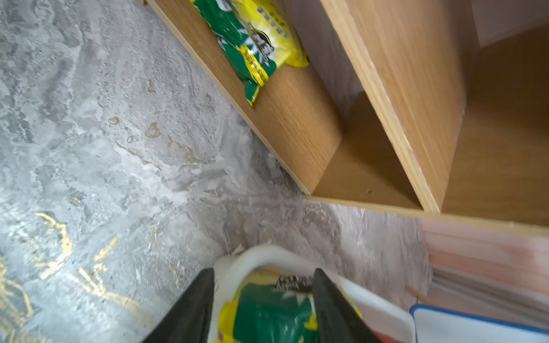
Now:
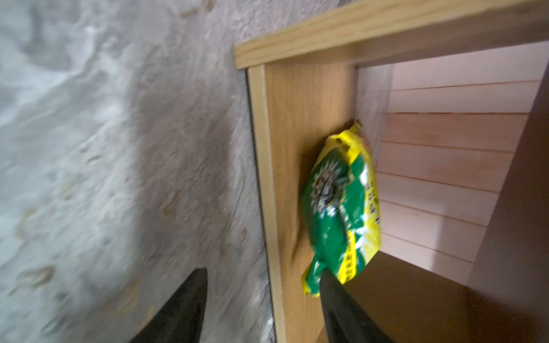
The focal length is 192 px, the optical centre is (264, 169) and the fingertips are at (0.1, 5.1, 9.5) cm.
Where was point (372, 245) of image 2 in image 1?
[281, 52]
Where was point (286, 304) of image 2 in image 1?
[266, 133]
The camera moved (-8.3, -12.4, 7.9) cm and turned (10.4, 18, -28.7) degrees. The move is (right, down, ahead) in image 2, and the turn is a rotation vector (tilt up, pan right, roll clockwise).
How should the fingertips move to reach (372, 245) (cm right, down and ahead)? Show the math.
Same point in image 1: (281, 52)
Lens distortion: small, but non-square pixels can throw off triangulation
Depth: about 13.4 cm
Right of the camera: about 7.6 cm
Down from the camera: about 5.0 cm
From the fingertips = (right, down, depth) - fingertips = (7.6, 5.0, 13.4) - (0.1, 5.1, 9.5) = (7.5, -0.1, 3.9) cm
Would the fingertips close on that exact spot? no
